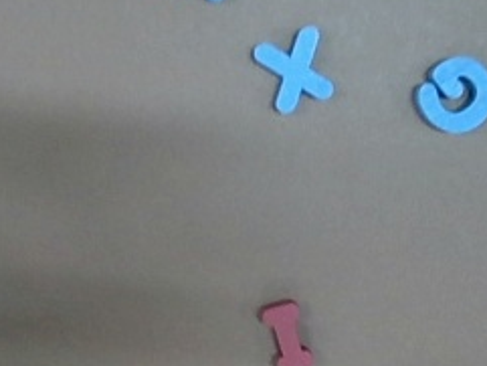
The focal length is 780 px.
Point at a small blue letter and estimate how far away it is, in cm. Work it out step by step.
Location: (459, 77)
Opposite edges: (430, 70), (483, 123)
Size in the image = √((483 − 430)² + (123 − 70)²) = 75 px
True size ≈ 3.2 cm
Distance = focal length × true size ÷ size in the image = 780 × 3.2 ÷ 75 = 33.3 cm
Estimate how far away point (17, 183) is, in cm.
35.3
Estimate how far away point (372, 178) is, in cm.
34.6
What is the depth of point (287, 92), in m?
0.337
